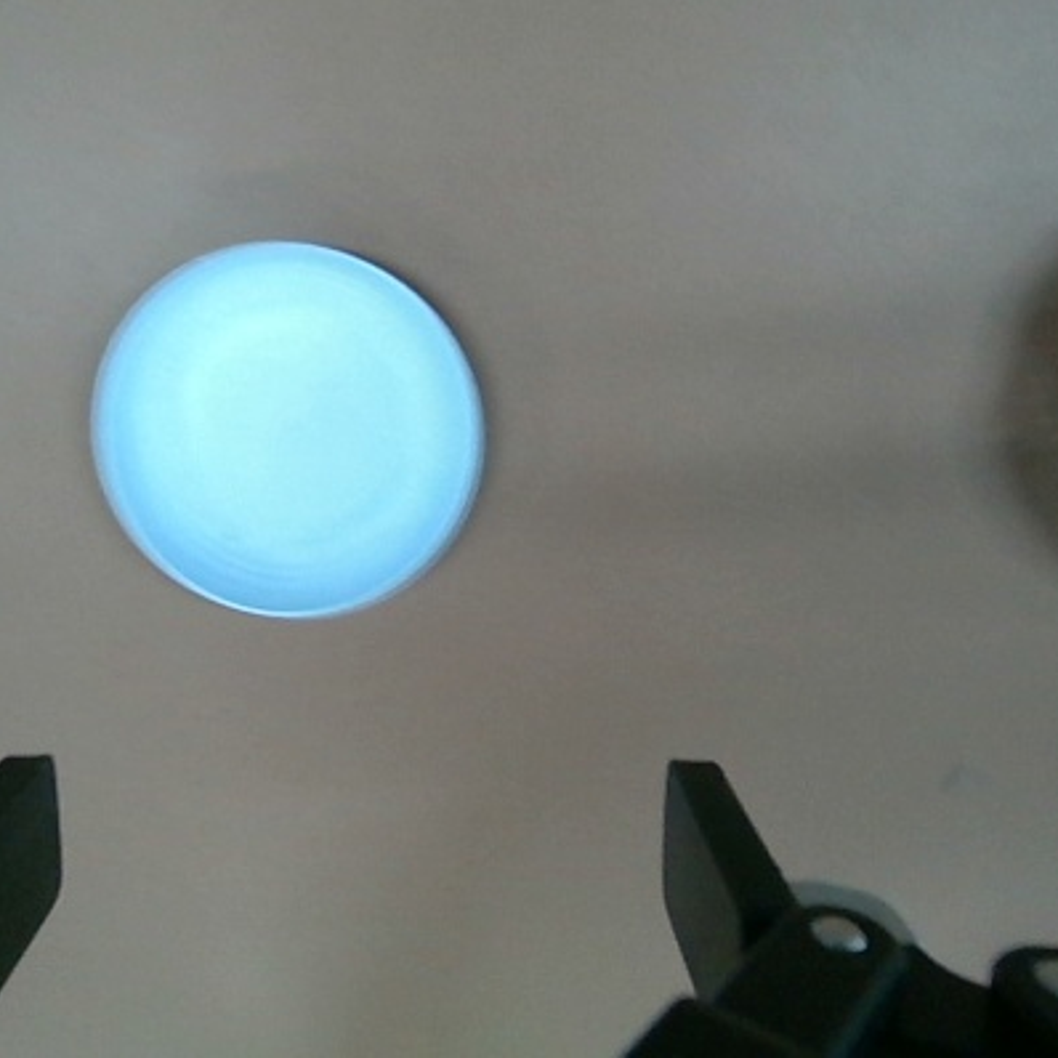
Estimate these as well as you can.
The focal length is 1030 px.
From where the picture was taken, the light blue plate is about 55.3 cm away.
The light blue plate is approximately 20.4 cm in width.
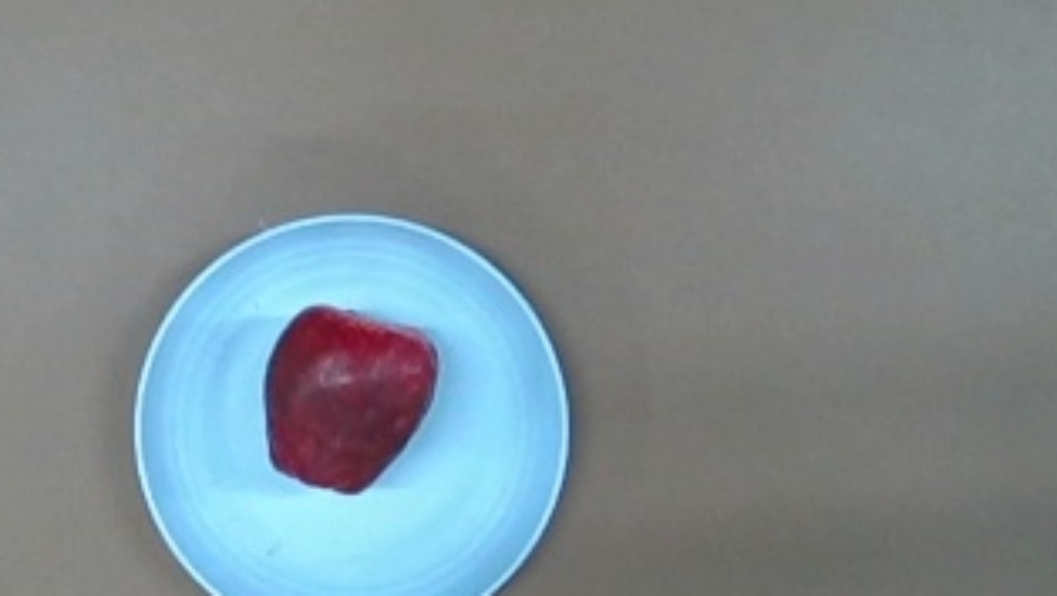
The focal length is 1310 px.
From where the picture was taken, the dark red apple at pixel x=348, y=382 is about 55.0 cm away.
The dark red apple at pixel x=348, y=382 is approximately 6.6 cm in width.
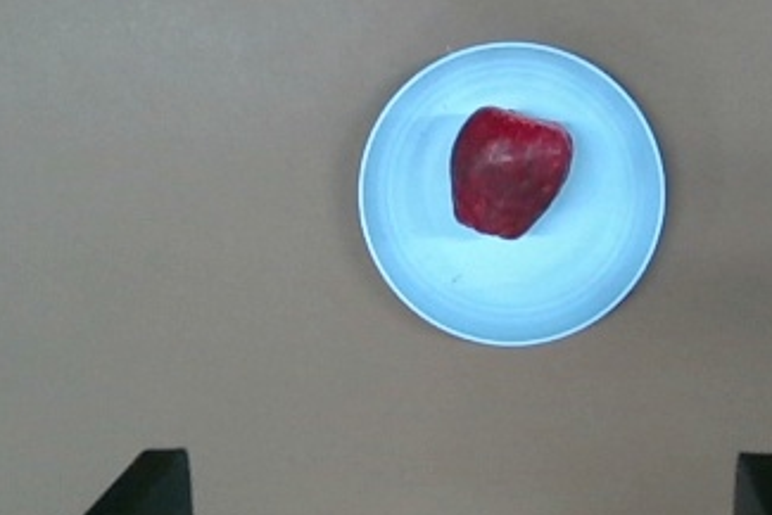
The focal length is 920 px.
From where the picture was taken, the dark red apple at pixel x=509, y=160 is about 55.0 cm away.
